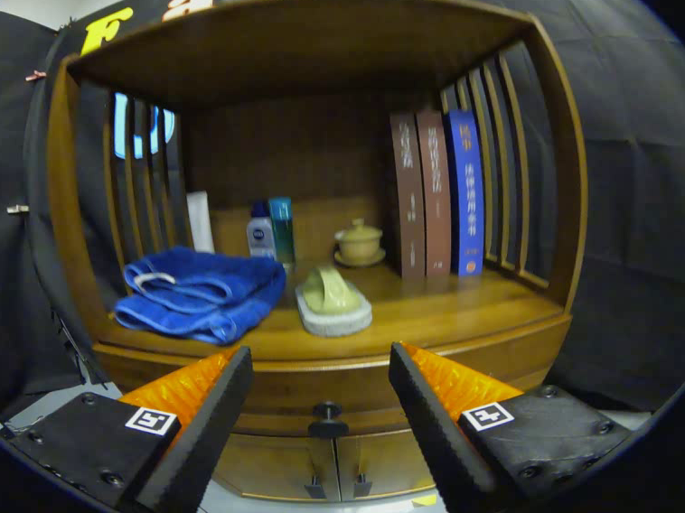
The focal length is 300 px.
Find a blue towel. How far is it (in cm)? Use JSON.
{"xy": [206, 295], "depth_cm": 29.8}
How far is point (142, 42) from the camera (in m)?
0.202
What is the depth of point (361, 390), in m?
0.228
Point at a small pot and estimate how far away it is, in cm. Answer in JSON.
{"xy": [359, 238], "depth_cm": 46.6}
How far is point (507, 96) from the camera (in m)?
0.292
